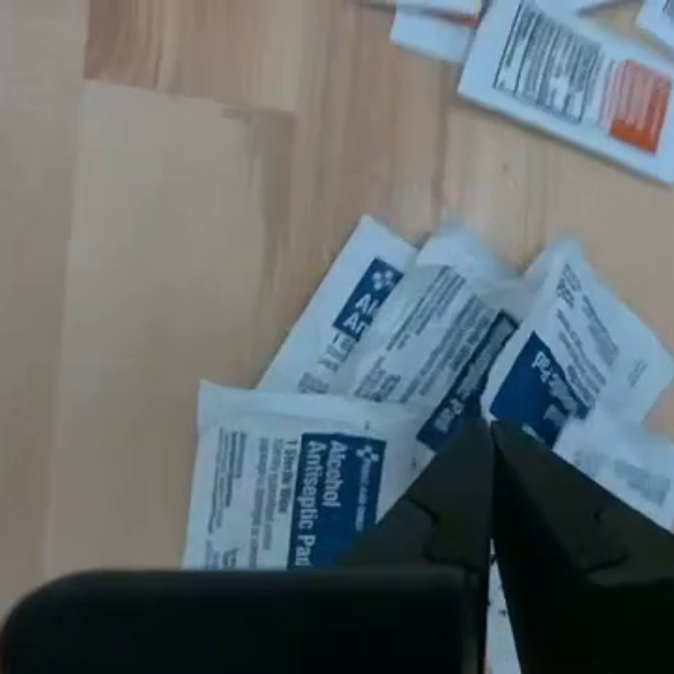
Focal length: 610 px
If I'm looking through this camera, how far away is the wipe packet at (362, 279)? Answer in a sentence.
Answer: The distance from the camera to the wipe packet at (362, 279) comes out to 13.5 cm.
The wipe packet at (362, 279) width? Answer in a sentence.
Answer: The width of the wipe packet at (362, 279) is 1.4 cm.
Give the true size of the wipe packet at (362, 279) along its longest axis. Answer in a sentence.
Answer: At its longest, the wipe packet at (362, 279) measures roughly 4.2 cm.
how far is the alcohol pad packet at (433, 343) from the white alcohol packet at (307, 459) in real life
Answer in a sentence.
Answer: Measured in 3D, the distance from the white alcohol packet at (307, 459) to the alcohol pad packet at (433, 343) is 3.8 cm.
Estimate the real-world distance between the wipe packet at (362, 279) and the printed label at (337, 489). Answer in a sentence.
Answer: The vector from the wipe packet at (362, 279) to the printed label at (337, 489) has a length of 4.7 cm.
